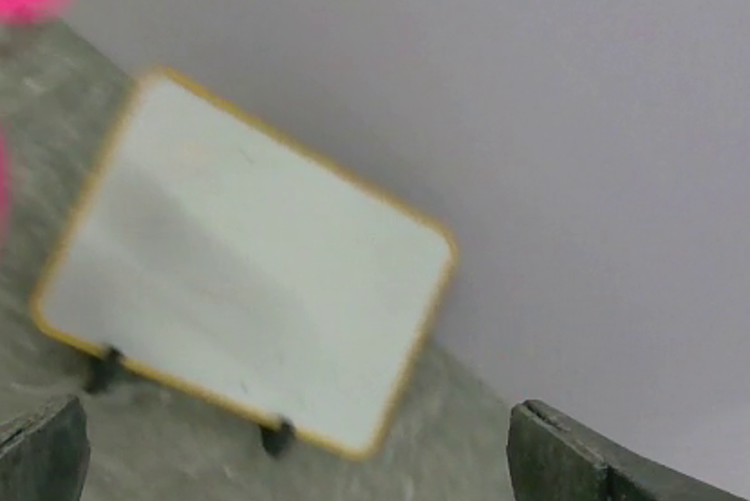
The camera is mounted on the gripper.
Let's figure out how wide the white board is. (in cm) 20.8
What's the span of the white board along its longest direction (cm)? 29.6
